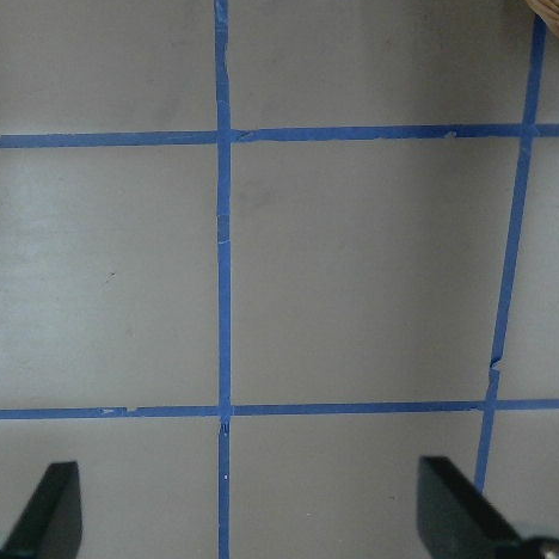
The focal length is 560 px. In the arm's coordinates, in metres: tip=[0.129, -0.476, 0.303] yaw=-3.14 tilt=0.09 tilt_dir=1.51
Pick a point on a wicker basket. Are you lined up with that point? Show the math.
Wicker basket: pixel (558, 4)
Spot straight below the gripper: (221, 266)
Error right in the image ≈ 0.206 m
Error up in the image ≈ 0.177 m
Image right, in the arm's axes = (cos(yaw), sin(yaw)) = (cos(-3.14), sin(-3.14)) = (-1.000, -0.002)
Image up, in the arm's axes = (-sin(yaw), cos(yaw)) = (0.002, -1.000)
Move = error right × image right + error up × image up = 0.206 × (-1.000, -0.002) + 0.177 × (0.002, -1.000) = (-0.206, -0.177) m
Target = tip + move = (0.129, -0.476) + (-0.206, -0.177) = (-0.077, -0.653) m
Length of the move = √((-0.206)² + (-0.177)²) = 0.272 m
Lined up (within 0.02 m)? 0.272 ≥ 0.02, so no
